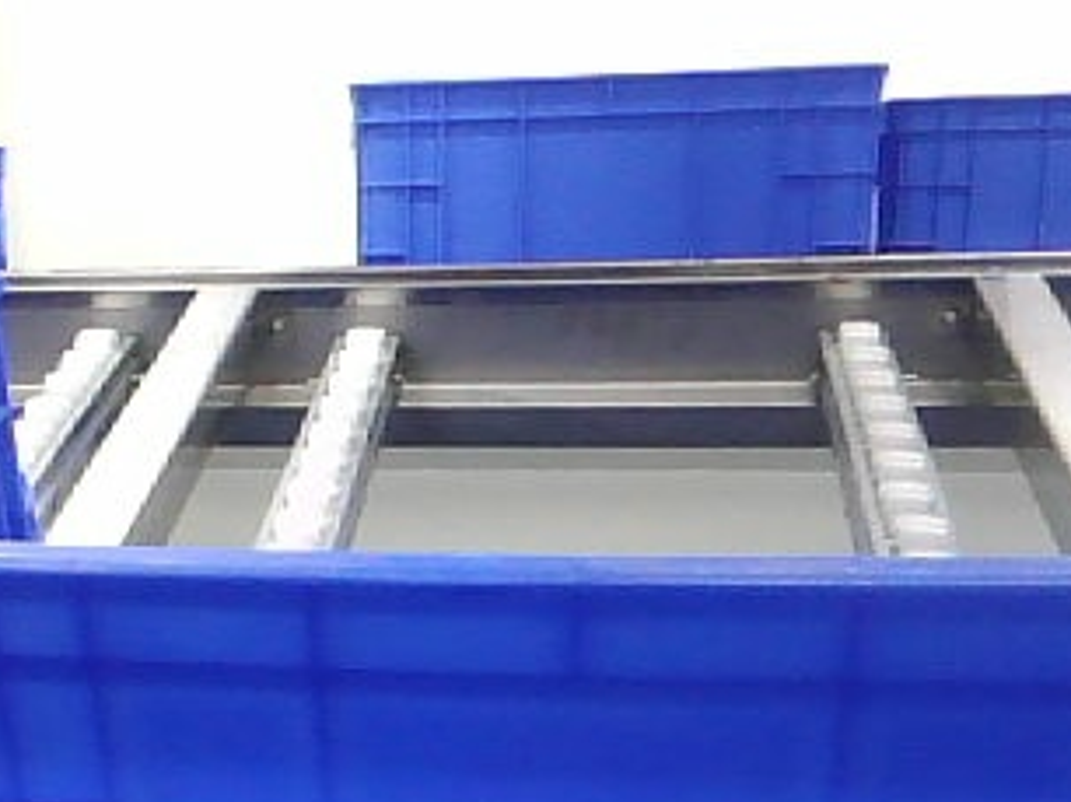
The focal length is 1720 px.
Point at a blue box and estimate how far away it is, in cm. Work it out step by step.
Position in the image: (628, 162)
Opposite edges: (361, 178), (875, 158)
Size in pixels = √((875 - 361)² + (178 - 158)²) = 514 px
True size ≈ 42.4 cm
Depth = focal length · true size / size in pixels = 1720 · 42.4 / 514 = 141.9 cm
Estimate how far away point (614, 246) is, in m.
1.480
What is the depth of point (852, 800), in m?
0.467
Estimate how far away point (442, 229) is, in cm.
149.0
